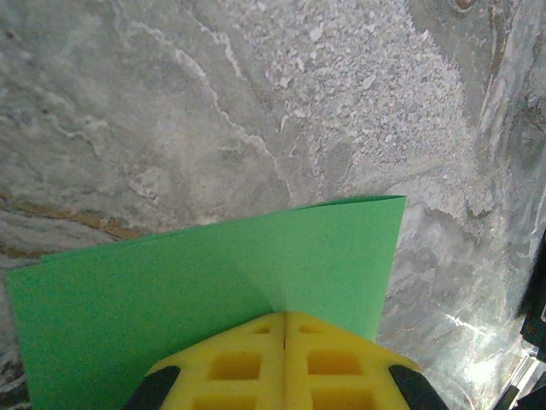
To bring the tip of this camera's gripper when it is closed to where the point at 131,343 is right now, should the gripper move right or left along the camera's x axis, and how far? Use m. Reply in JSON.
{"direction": "left", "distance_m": 0.030}

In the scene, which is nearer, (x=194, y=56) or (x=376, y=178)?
(x=194, y=56)

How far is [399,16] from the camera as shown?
0.300 ft

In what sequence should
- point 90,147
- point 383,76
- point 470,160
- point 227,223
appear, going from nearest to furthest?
point 90,147 → point 227,223 → point 383,76 → point 470,160

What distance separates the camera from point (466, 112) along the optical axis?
0.133m

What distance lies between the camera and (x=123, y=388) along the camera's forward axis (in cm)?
6.7

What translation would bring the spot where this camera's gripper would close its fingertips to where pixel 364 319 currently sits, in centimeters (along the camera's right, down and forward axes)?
(3.0, 0.6, 2.8)

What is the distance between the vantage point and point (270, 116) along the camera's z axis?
73 mm

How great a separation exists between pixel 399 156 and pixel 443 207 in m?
0.048

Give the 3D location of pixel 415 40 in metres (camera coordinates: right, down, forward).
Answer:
(0.041, -0.049, 0.099)

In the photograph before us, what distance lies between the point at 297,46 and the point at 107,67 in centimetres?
4.0

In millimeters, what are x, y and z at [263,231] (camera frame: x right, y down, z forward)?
(-3, 6, 79)

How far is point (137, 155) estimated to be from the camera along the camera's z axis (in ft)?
0.188

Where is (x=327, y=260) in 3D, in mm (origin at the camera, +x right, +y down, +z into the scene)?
(14, 16, 97)

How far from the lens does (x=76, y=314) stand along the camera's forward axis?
0.057 meters

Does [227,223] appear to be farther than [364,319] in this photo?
No

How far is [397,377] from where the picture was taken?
6.0cm

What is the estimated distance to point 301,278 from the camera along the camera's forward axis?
0.092 m

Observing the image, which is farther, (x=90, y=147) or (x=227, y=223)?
(x=227, y=223)

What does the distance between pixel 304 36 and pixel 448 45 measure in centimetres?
6.6

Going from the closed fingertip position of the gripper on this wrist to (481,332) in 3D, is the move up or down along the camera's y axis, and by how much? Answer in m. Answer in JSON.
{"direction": "down", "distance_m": 0.060}

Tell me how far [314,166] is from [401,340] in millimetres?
109

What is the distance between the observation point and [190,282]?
70mm

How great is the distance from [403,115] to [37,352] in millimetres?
108

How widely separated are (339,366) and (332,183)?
45mm

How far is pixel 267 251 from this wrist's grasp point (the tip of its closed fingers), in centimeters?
2.7

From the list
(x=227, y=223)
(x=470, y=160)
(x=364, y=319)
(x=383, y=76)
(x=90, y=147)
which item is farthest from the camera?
(x=470, y=160)
